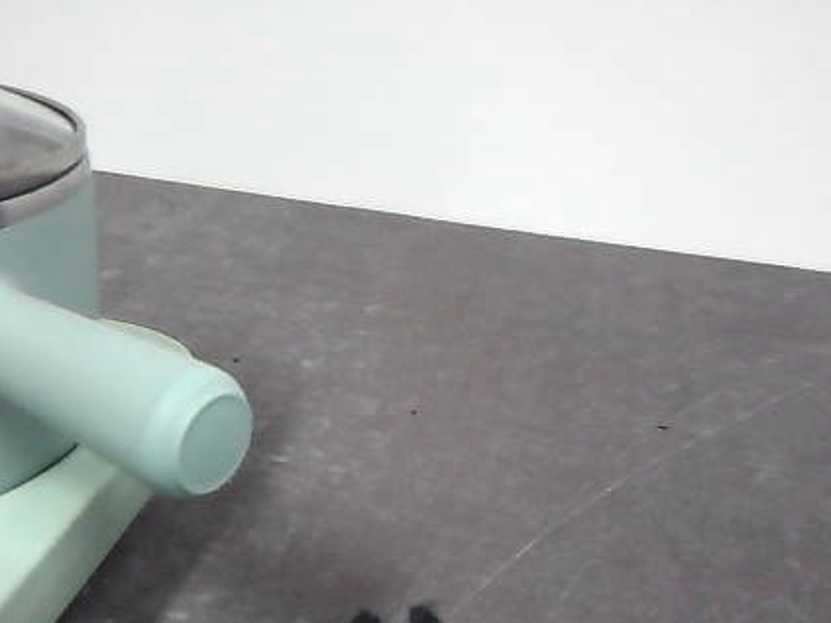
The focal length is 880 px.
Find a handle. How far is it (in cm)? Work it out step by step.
Location: (160, 411)
Endpoints: (64, 434), (124, 330)
Apparent size = sqrt((124 - 64)^2 + (434 - 330)^2) = 120 px
Actual size: about 2.8 cm
Distance from the camera = focal length * actual size / apparent size = 880 * 2.8 / 120 = 20.5 cm
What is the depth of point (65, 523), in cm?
25.8
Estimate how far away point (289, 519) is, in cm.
36.1
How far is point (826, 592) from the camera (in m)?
0.350
